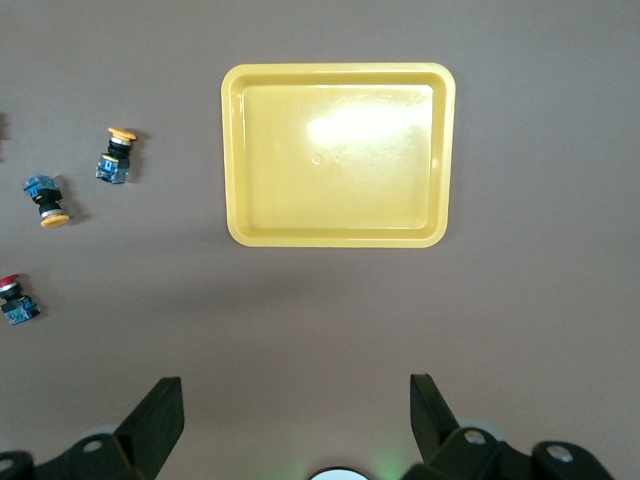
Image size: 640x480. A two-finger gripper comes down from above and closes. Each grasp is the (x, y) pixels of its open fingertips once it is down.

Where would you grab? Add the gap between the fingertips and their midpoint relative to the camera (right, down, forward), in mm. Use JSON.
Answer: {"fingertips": [[102, 143], [143, 159]], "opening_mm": 69, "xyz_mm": [-308, -140, 593]}

